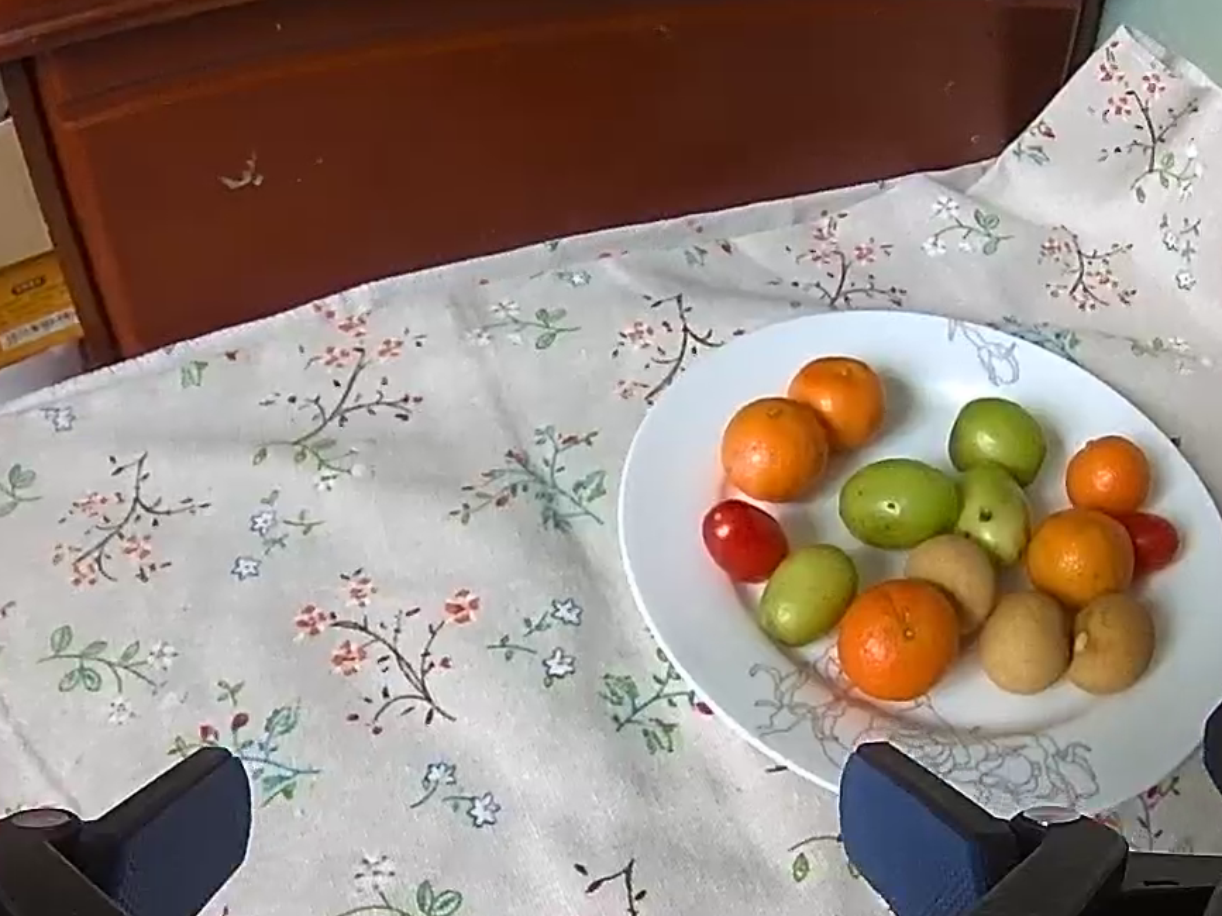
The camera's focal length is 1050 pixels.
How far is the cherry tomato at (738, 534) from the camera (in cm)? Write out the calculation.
Physical span ≈ 2.6 cm
Edges: (709, 510), (777, 567)
Span in the image = √((777 − 709)² + (567 − 510)²) = 89 px
Depth = focal length × physical span ÷ span in the image = 1050 × 2.6 ÷ 89 = 30.7 cm
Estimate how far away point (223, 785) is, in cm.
13.0
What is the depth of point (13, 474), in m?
0.349
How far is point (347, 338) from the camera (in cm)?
38.4
